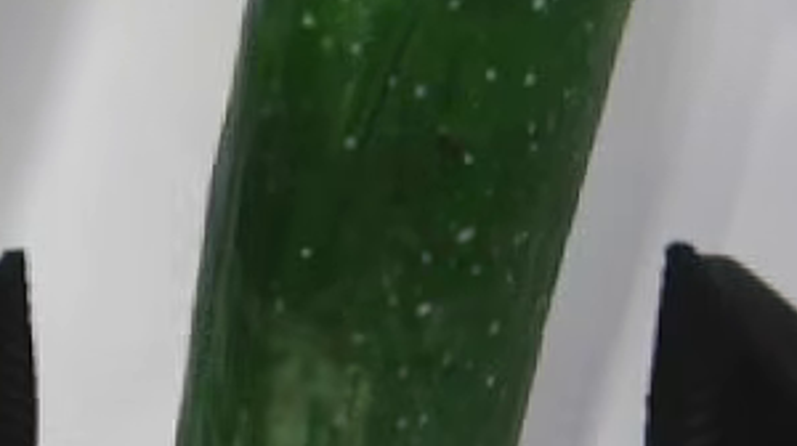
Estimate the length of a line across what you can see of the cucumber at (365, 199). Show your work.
True span: about 4.2 cm
Edge pixels: (215, 161), (565, 251)
Span in pixels = sqrt((565 - 215)^2 + (251 - 161)^2) = 361 px
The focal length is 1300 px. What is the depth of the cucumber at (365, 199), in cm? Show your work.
Distance from the camera = focal length * true span / span in pixels = 1300 * 4.2 / 361 = 15.1 cm
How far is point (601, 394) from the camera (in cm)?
19.1
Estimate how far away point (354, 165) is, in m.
0.14
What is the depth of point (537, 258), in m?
0.15
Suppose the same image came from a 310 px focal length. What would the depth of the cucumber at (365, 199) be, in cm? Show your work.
Distance from the camera = focal length * true span / span in pixels = 310 * 4.2 / 361 = 3.6 cm
